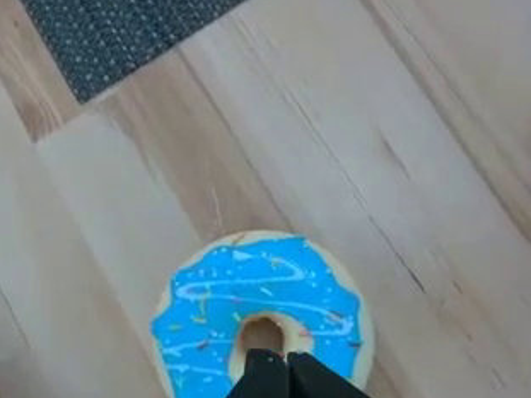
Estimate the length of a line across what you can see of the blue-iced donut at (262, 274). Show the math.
True size ≈ 7.6 cm
Edge pixels: (153, 346), (359, 295)
Apparent size = √((359 − 153)² + (346 − 295)²) = 212 px
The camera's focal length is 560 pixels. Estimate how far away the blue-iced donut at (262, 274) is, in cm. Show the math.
Depth = focal length × true size / apparent size = 560 × 7.6 / 212 = 20.1 cm
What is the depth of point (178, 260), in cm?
23.6
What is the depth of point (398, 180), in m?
0.229
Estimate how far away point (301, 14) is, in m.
0.243
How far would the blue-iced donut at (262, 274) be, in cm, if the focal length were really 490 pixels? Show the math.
Depth = focal length × true size / apparent size = 490 × 7.6 / 212 = 17.6 cm
